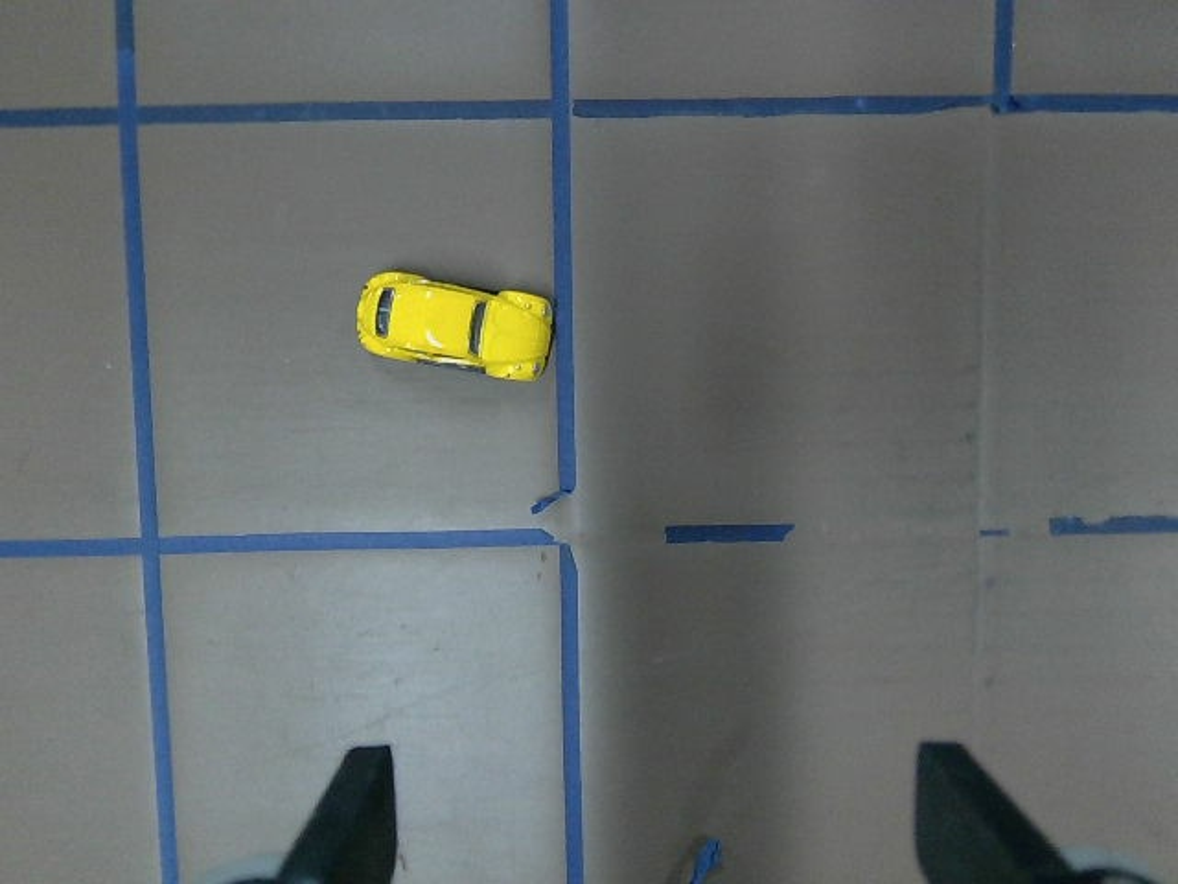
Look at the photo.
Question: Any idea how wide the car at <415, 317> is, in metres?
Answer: 0.044m

